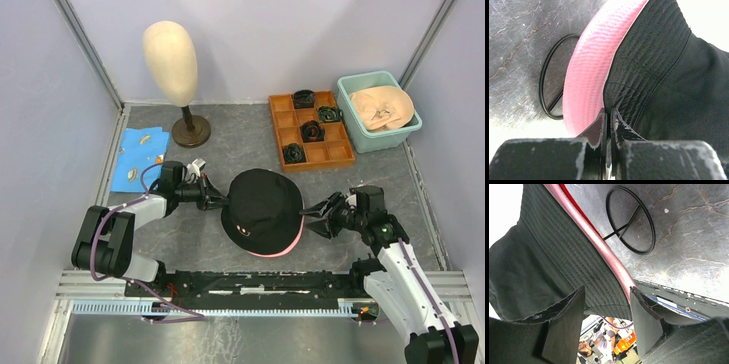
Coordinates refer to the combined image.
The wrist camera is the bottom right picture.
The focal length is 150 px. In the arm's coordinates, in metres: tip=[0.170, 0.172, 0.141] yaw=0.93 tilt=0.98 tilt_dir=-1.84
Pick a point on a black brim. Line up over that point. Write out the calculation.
Black brim: pixel (564, 259)
Where the gripper would land: (694, 229)
Gap right in the image ≈ -0.055 m
Gap up in the image ≈ 0.004 m
Image right, in the arm's axes = (cos(yaw), sin(yaw)) = (cos(0.93), sin(0.93)) = (0.598, 0.802)
Image up, in the arm's axes = (-sin(yaw), cos(yaw)) = (-0.802, 0.598)
Move = gap right * image right + gap up * image up = -0.055 * (0.598, 0.802) + 0.004 * (-0.802, 0.598) = (-0.036, -0.042) m
New position = tip + move = (0.170, 0.172) + (-0.036, -0.042) = (0.134, 0.130) m
Length of the move = sqrt((-0.036)^2 + (-0.042)^2) = 0.055 m
Lined up before moving (within 0.02 m)? 0.055 >= 0.02, so no
